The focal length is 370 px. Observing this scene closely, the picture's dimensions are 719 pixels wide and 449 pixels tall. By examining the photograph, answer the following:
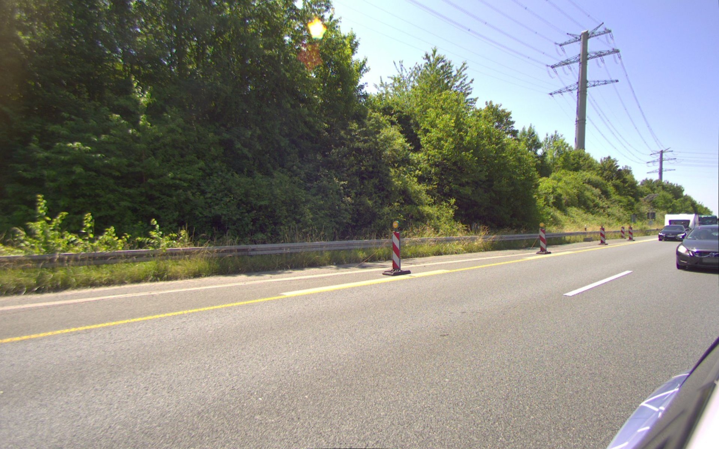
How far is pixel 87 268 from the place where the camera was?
29.9 feet

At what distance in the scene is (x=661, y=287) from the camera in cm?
842

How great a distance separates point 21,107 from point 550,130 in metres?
65.6

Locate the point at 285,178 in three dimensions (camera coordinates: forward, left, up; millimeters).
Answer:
(14935, 2795, 1629)

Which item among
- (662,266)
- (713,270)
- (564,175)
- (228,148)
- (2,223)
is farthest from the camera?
(564,175)

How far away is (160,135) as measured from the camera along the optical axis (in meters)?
14.0

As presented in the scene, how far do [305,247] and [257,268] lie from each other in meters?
2.02

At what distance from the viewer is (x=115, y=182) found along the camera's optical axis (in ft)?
41.1

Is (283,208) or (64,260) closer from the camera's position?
(64,260)

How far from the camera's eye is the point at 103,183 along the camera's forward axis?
1200cm

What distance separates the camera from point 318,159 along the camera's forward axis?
2027cm

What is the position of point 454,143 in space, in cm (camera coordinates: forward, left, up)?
(2237, -598, 445)

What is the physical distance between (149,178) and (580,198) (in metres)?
50.0

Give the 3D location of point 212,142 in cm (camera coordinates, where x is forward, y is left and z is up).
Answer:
(1574, 601, 315)

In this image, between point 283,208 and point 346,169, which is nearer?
point 283,208

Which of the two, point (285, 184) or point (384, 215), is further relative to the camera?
point (384, 215)

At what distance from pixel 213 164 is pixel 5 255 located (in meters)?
7.72

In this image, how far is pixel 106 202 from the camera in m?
12.1

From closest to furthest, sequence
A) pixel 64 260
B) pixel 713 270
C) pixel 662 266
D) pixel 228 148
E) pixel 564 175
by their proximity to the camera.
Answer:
pixel 64 260
pixel 713 270
pixel 662 266
pixel 228 148
pixel 564 175

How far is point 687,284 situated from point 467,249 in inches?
384

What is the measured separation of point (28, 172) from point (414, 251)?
14.1m

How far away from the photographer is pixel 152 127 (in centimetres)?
1235

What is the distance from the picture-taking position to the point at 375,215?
18193mm
